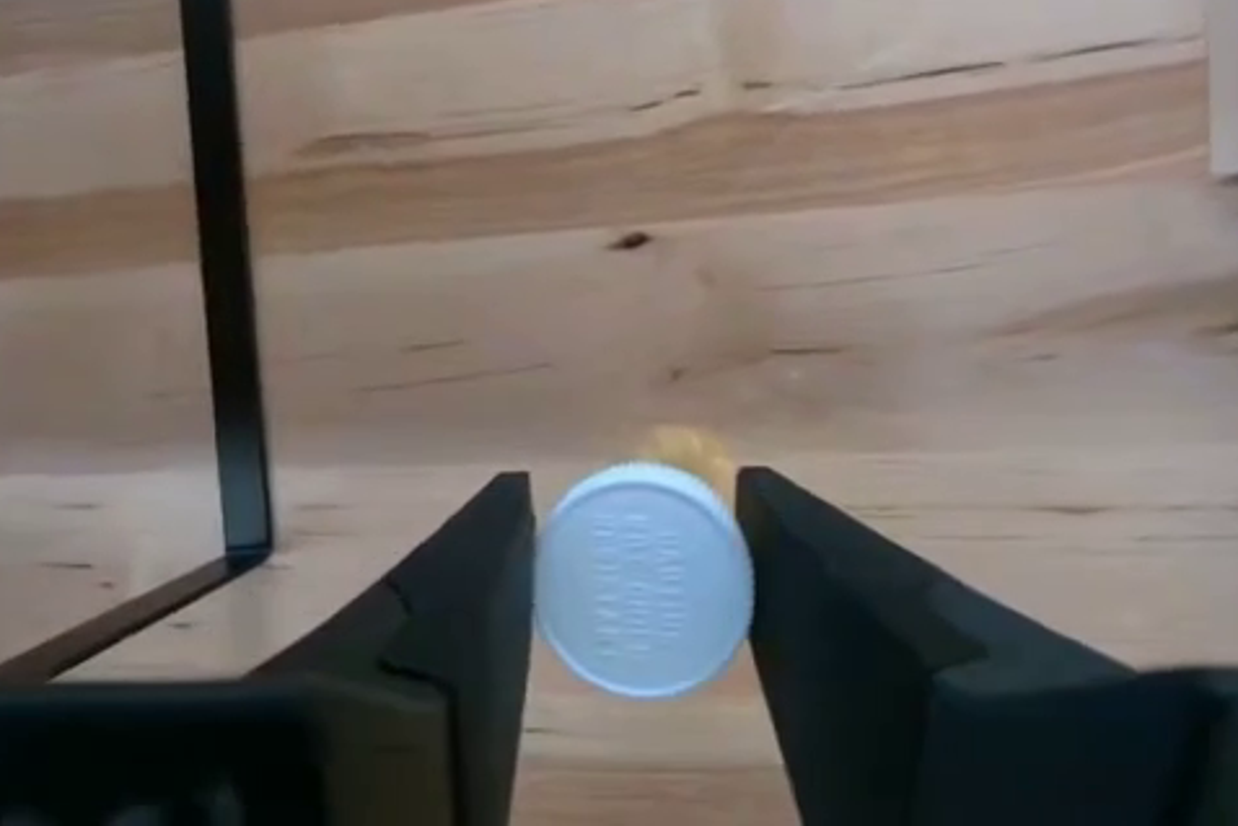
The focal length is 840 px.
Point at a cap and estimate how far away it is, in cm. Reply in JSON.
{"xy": [641, 552], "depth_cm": 9.4}
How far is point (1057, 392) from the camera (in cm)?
14.8
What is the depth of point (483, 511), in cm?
9.2
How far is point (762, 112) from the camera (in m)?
0.16
